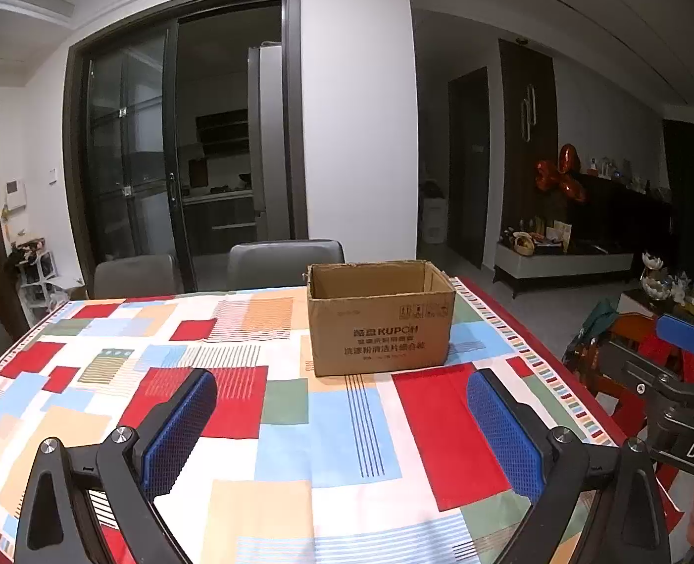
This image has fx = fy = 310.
Of the spot at (462, 365) and the spot at (362, 451), the camera is closer to the spot at (362, 451).
The spot at (496, 237) sits 2.61 meters from the camera.
Comparing the spot at (404, 165) with the spot at (278, 272), the object at greater depth is the spot at (404, 165).
Comparing the spot at (393, 96) and the spot at (237, 45), the more distant object is the spot at (237, 45).
